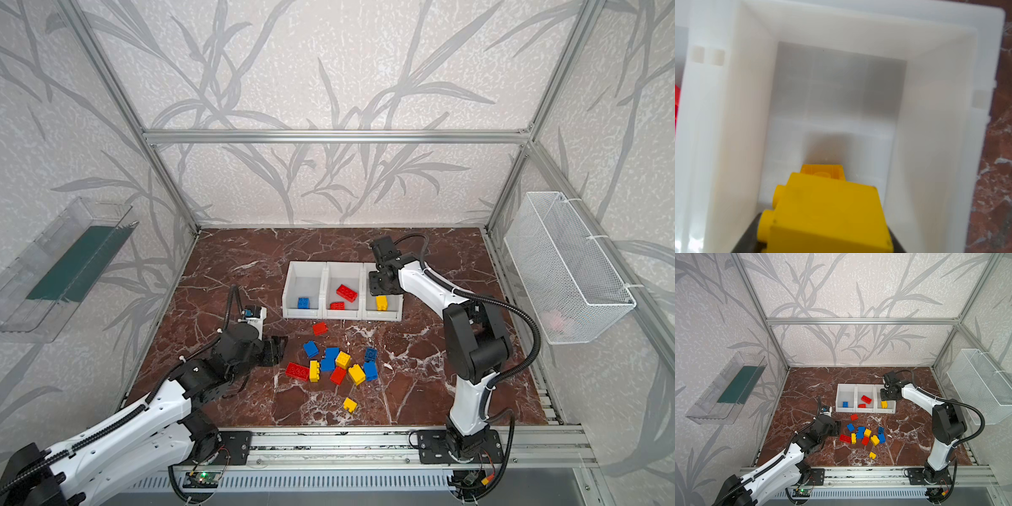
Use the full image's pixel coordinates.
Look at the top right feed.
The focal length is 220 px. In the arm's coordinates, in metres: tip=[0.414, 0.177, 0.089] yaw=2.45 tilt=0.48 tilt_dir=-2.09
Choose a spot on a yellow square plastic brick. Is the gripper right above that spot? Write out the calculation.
Yellow square plastic brick: pixel (831, 205)
Going straight down, the gripper lands at: (812, 222)
Offset right in the image ≈ 0.008 m
Offset up in the image ≈ 0.012 m
Image right, in the arm's axes = (cos(yaw), sin(yaw)) = (cos(2.45), sin(2.45)) = (-0.770, 0.638)
Image up, in the arm's axes = (-sin(yaw), cos(yaw)) = (-0.638, -0.770)
Move = offset right · image right + offset up · image up = 0.008 · (-0.770, 0.638) + 0.012 · (-0.638, -0.770) = (-0.014, -0.004) m
Goal = tip + move = (0.414, 0.177) + (-0.014, -0.004) = (0.400, 0.173) m
Distance to move = √((-0.014)² + (-0.004)²) = 0.015 m
Lined up (within 0.02 m)? 0.015 < 0.02, so yes
